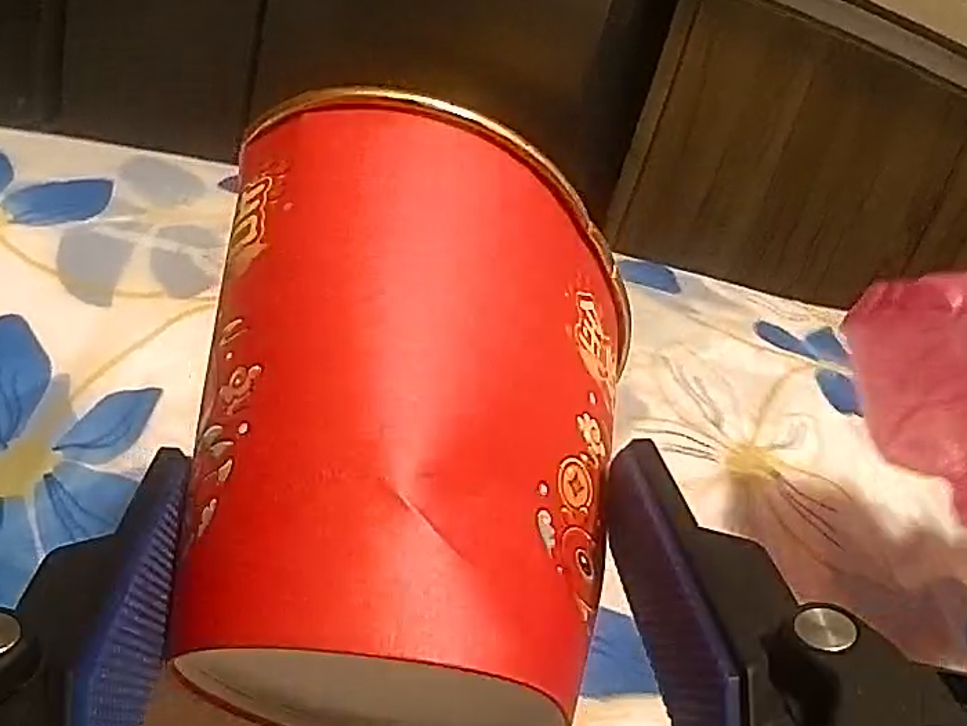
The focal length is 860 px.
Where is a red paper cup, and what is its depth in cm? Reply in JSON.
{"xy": [391, 553], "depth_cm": 8.6}
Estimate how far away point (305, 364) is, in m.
0.102
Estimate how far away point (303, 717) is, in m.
0.099
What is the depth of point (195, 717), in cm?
14.8
